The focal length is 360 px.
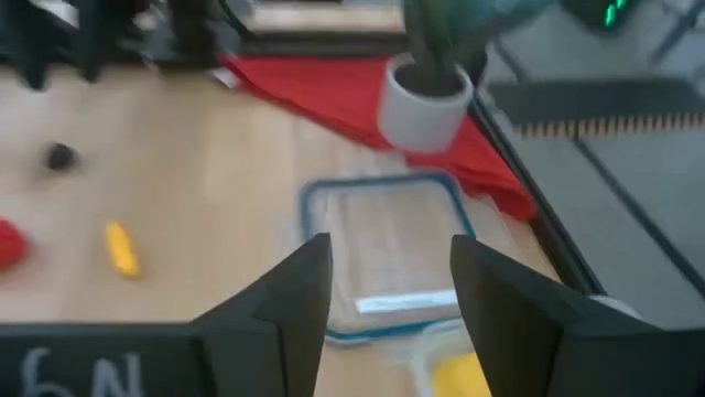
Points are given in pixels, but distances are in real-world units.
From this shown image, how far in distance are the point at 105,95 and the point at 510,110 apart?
1.994m

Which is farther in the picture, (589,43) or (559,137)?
(589,43)

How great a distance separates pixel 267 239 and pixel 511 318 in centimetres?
29.0

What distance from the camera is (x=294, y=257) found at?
0.281 ft

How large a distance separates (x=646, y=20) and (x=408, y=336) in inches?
138.28

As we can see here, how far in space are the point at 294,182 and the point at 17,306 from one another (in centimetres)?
24.9

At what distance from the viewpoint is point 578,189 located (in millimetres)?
1651

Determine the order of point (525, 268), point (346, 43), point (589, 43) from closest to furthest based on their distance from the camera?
1. point (525, 268)
2. point (346, 43)
3. point (589, 43)

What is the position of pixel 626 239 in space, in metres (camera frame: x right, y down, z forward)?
(1.151, 0.179, 1.480)

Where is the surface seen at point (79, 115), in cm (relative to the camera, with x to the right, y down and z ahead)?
(-32.0, -9.6, 41.8)

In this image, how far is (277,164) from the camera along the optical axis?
15.81 inches

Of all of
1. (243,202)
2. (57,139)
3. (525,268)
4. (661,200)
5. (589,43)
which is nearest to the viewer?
(525,268)

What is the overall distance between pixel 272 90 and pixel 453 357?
375mm

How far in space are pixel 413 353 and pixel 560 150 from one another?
187.6 cm

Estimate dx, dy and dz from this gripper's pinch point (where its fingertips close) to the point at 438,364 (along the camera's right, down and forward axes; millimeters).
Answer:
(53, 102, 148)

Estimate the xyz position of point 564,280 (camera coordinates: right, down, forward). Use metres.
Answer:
(0.205, 0.080, 0.340)

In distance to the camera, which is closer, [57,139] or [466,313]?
[466,313]

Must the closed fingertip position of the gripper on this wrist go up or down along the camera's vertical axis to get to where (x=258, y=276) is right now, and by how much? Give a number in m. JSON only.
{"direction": "down", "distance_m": 0.051}

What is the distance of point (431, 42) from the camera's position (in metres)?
0.347

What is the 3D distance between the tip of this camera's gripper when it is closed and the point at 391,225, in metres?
0.251

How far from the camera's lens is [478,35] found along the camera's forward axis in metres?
0.323

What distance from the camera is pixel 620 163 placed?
180.2 cm

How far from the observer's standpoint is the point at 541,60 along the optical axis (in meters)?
2.438

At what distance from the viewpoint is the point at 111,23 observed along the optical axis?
241mm

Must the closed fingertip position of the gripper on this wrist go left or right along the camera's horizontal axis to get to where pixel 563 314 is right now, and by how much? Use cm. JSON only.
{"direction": "right", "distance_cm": 2.6}

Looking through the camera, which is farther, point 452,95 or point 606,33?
point 606,33

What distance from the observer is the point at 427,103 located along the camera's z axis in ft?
1.242
